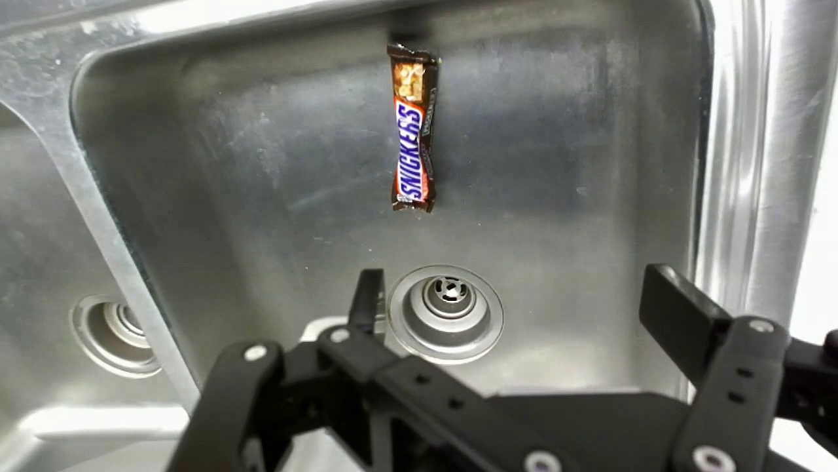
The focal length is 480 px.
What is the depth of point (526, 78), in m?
0.346
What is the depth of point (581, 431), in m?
0.088
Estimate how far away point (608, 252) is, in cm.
38.8
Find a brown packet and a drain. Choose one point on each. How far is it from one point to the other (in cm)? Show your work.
Brown packet: at (413, 132), depth ≈ 36.2 cm
Drain: at (446, 315), depth ≈ 46.6 cm
Offset in the image plane ≈ 15.8 cm
Depth offset = 46.6 - 36.2 = 10.4 cm
Total distance = sqrt(offset in the image plane^2 + depth offset^2) = sqrt(15.8^2 + 10.4^2) = 18.9 cm
